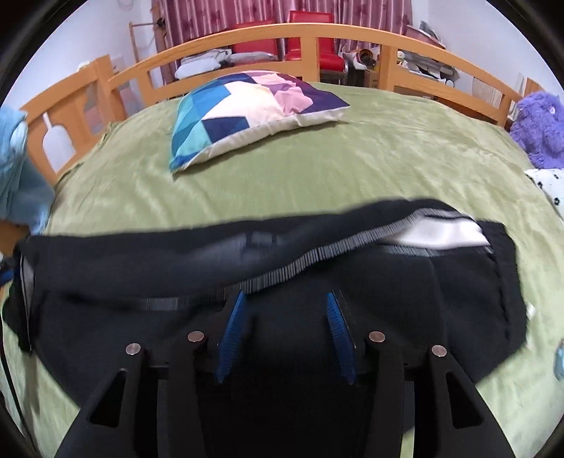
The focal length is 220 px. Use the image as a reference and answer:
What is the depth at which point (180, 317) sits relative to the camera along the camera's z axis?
0.159 m

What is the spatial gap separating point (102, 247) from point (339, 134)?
0.453 metres

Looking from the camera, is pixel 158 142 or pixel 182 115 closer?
pixel 182 115

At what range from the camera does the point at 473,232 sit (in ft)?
0.508

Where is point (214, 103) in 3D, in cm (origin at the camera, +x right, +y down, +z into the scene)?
(-12.8, -24.5, 31.8)

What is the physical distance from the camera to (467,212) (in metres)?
0.247

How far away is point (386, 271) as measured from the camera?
0.154 meters

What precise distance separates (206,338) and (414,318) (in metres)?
0.137

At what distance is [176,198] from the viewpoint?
0.967 ft

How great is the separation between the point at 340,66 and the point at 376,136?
1.182 meters

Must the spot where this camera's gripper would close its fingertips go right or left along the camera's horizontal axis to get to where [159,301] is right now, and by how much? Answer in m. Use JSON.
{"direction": "left", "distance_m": 0.118}

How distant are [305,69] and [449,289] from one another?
2.455ft

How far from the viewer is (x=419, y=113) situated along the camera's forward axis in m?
0.472

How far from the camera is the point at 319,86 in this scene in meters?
0.571

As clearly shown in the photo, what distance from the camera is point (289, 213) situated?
0.259 m

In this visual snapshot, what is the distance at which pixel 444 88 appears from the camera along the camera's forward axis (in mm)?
519

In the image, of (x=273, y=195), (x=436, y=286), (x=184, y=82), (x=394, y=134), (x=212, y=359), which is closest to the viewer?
(x=212, y=359)

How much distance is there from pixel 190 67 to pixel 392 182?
5.658 feet

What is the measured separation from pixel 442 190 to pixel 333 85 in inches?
20.87

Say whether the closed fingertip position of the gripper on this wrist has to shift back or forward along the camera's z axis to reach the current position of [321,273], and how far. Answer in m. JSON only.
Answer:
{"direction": "forward", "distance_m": 0.033}

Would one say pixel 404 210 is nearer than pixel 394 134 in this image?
Yes

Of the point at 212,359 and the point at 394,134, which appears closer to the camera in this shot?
the point at 212,359

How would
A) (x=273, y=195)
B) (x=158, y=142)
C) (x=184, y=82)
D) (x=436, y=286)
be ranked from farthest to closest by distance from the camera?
(x=184, y=82), (x=158, y=142), (x=273, y=195), (x=436, y=286)

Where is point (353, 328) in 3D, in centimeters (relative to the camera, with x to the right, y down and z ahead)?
(3.0, 3.9, 8.8)

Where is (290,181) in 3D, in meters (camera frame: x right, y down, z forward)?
(0.006, -0.082, 0.297)

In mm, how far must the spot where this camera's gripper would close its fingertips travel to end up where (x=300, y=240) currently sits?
50

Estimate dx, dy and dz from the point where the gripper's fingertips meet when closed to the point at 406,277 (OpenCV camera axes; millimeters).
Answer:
(91, -7, 19)
